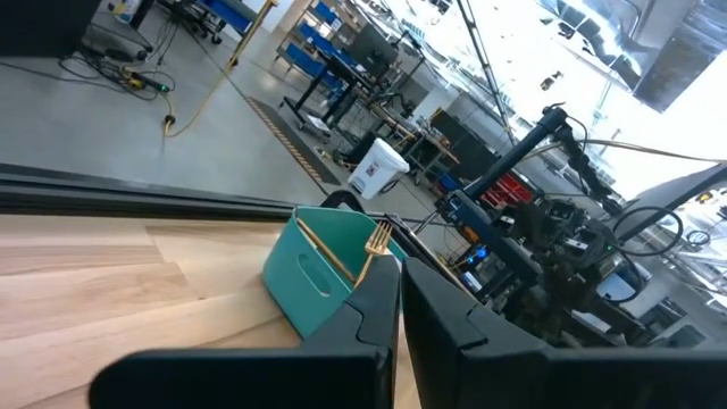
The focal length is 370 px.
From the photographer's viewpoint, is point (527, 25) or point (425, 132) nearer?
point (527, 25)

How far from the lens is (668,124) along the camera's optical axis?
344.6cm

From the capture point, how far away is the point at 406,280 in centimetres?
9.0

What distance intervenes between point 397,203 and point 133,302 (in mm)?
4500

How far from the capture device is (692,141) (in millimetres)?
3361

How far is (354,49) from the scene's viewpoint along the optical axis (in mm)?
4479

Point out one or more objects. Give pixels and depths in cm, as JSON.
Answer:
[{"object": "gold fork", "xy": [377, 240], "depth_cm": 51.4}]

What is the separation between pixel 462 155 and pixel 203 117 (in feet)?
10.397

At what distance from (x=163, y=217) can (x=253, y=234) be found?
109 mm

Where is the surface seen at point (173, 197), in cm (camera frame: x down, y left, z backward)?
(-1.1, 19.0, -36.0)

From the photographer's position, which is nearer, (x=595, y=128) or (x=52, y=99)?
(x=52, y=99)

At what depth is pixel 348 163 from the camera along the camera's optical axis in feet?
16.474

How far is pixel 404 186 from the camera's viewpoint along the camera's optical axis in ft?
17.264

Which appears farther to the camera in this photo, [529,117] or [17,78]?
[529,117]

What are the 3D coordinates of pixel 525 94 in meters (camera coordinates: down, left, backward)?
(-1.352, -1.894, -4.359)

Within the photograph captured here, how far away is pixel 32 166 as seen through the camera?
58.61 inches

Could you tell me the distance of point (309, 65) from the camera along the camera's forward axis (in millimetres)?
4845

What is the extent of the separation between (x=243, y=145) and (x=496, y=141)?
123.08 inches
